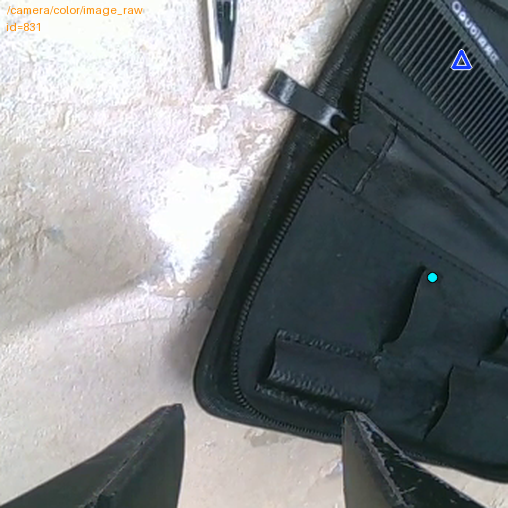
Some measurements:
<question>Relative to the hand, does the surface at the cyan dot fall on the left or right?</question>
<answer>Right</answer>
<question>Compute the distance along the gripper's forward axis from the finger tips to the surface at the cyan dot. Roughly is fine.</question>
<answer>10 cm</answer>
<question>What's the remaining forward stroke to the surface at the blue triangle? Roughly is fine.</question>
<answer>12 cm</answer>
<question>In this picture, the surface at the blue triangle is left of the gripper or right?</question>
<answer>Right</answer>
